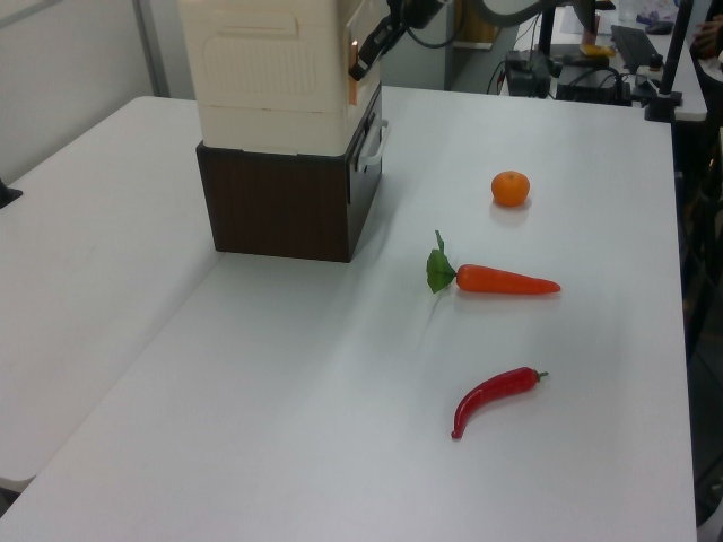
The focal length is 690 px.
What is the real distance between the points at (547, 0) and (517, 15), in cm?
3.7
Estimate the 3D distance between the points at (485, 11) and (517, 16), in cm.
4.1
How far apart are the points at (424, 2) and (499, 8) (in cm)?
15.8
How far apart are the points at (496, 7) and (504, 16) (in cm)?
1.6
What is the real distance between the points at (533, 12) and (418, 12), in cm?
19.1
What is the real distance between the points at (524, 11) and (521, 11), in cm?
0.4
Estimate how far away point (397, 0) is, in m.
0.977
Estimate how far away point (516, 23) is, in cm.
86.0
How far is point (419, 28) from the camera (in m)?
1.003
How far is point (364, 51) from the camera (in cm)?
103.5
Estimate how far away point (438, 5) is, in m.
0.985
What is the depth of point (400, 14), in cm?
98.1
